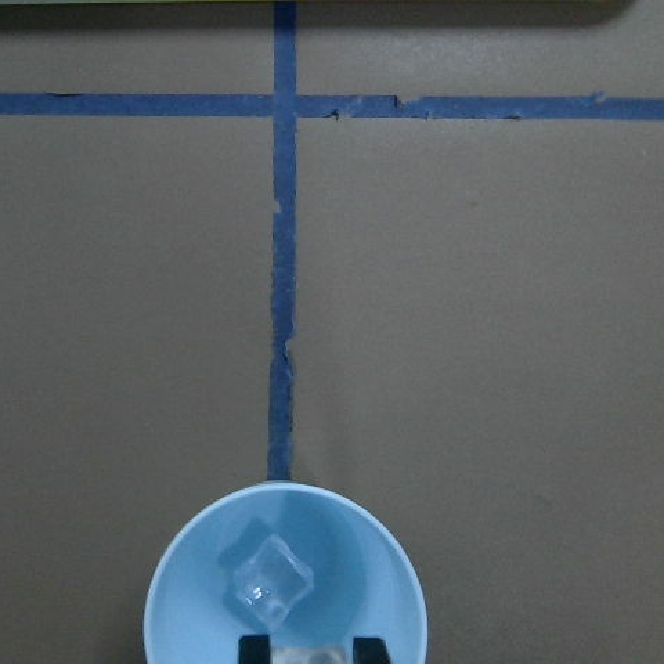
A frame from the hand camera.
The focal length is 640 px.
Side to side, the width of the ice at pixel <273, 581> is about 0.026 m.
In camera coordinates, the ice at pixel <273, 581> has a depth of 0.245 m.
